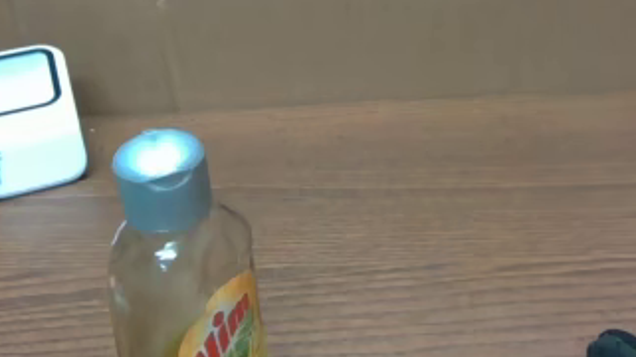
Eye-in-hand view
**Question:** Identify whichever of the spot at pixel (619, 308) and the spot at pixel (448, 181) lies farther from the camera.
**Answer:** spot at pixel (448, 181)

**Question:** Estimate the camera's range to the spot at pixel (625, 139). Report lengths in m.
**Answer:** 0.534

**Question:** Camera-to-spot at pixel (518, 106) range (m)?
**Answer:** 0.601

**Question:** Depth of the spot at pixel (248, 326) from the viewer (m)?
**Answer:** 0.249

**Question:** Distance of the spot at pixel (434, 143) from the lens (m)?
**Answer:** 0.549

**Question:** The spot at pixel (448, 181) and the spot at pixel (619, 308): distance (m)?
**Answer:** 0.159

**Question:** Checking: how far is the spot at pixel (16, 114) from my camera right now (m)?
**Answer:** 0.504

